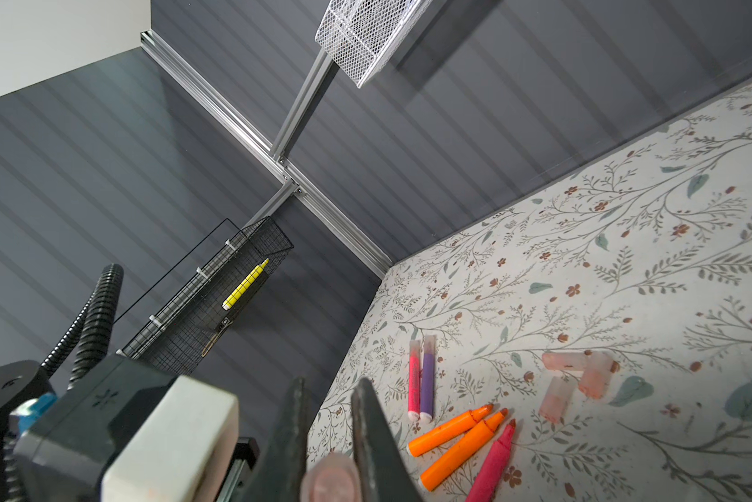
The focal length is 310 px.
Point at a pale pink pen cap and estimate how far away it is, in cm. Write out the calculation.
Pixel: (561, 387)
Opposite edges: (546, 419), (565, 379)
Apparent size = √((565 - 546)² + (419 - 379)²) = 44 px
True size ≈ 3.9 cm
Distance = focal length × true size / apparent size = 310 × 3.9 / 44 = 27.5 cm
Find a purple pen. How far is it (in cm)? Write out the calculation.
Pixel: (428, 375)
Opposite edges: (425, 423), (430, 335)
Apparent size = √((430 - 425)² + (423 - 335)²) = 88 px
True size ≈ 12.8 cm
Distance = focal length × true size / apparent size = 310 × 12.8 / 88 = 45.1 cm
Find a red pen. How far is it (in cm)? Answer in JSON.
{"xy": [488, 478], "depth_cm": 28.2}
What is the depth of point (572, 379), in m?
0.285
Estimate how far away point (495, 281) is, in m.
0.477
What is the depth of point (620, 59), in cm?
42.7
